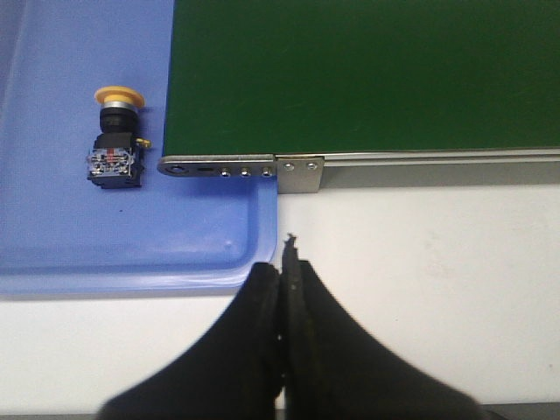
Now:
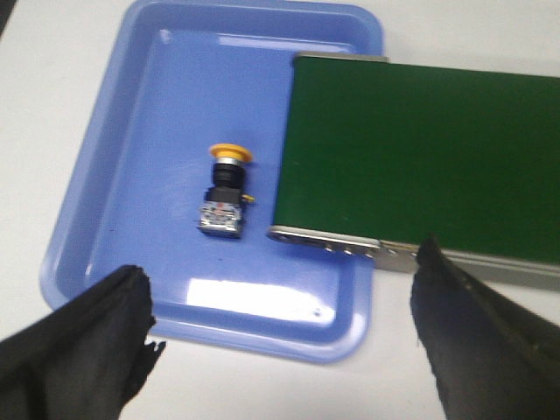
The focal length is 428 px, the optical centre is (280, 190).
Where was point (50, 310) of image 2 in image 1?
out of view
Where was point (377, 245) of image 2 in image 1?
[271, 159]
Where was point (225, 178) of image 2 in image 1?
[114, 123]
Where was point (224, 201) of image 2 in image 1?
[114, 147]
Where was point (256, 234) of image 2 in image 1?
[158, 180]
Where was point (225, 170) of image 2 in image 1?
[113, 114]
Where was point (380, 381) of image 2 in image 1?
hidden
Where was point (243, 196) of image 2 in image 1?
[137, 140]
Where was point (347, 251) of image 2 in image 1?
[245, 172]
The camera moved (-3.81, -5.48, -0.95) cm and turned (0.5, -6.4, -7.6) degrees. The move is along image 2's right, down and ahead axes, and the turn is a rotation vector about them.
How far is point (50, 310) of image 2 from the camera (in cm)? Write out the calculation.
Match in image 1: out of view, so can't triangulate
Depth: about 36.3 cm
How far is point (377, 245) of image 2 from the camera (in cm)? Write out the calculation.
Match in image 1: (271, 159)
Lens distortion: small
Corrected for the turn = (271, 159) rotated by (-0.5, 6.4, 7.6) degrees = (323, 165)
Disparity in y = 165 - 245 = -80 px
Pixels from centre = 165 - 190 = -25 px
Depth = (focal length * move down - pixels from centre * move ahead) / disparity = (428 * (-5.48) - (-25) * (-0.95)) / (-80) = (-2345.44 - 23.75) / (-80) = -2369.19 / (-80) = 29.6 cm
